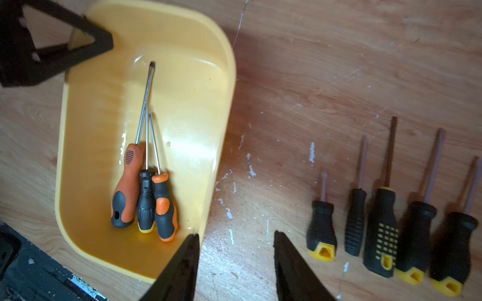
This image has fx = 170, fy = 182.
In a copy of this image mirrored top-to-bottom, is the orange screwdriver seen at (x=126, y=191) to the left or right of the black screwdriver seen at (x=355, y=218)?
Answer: left
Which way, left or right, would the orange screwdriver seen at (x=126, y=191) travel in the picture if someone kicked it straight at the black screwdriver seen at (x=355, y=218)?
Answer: right
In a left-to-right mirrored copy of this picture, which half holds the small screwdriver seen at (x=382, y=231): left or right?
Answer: left
